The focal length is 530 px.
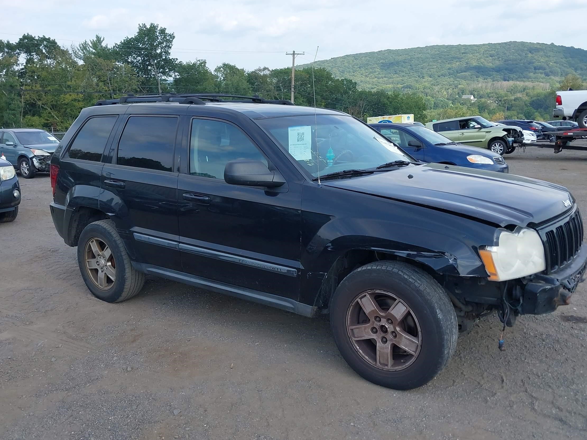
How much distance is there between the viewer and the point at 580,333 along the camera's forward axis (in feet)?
13.8

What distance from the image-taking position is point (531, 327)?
14.3 feet

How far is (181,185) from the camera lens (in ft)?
14.5

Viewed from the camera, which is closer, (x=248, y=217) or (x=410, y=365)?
(x=410, y=365)

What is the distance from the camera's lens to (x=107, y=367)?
12.9ft

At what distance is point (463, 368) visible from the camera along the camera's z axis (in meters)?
3.73

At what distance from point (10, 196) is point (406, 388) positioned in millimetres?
7954

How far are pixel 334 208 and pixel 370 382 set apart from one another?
1.20 metres

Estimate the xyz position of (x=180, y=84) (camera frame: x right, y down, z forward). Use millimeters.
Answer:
(-16898, -20249, 79175)

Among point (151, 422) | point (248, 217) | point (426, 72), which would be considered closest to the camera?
point (151, 422)

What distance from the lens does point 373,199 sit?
351 centimetres

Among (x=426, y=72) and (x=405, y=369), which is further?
(x=426, y=72)

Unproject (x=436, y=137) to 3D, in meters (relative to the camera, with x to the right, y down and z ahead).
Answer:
(3.27, -1.88, 12.08)

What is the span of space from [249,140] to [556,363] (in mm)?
2775

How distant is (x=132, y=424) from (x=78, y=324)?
182 centimetres

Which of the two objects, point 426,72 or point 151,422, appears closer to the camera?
point 151,422

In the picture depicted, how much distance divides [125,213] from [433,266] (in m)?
2.95

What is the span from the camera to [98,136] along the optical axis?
17.4 feet

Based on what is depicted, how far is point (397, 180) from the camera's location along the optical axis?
12.9 feet

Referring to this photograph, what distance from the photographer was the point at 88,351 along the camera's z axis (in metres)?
4.21

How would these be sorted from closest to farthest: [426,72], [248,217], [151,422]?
[151,422], [248,217], [426,72]

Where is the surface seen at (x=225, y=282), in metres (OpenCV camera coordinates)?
(-0.55, 0.51, 4.30)

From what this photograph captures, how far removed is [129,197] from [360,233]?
238 cm
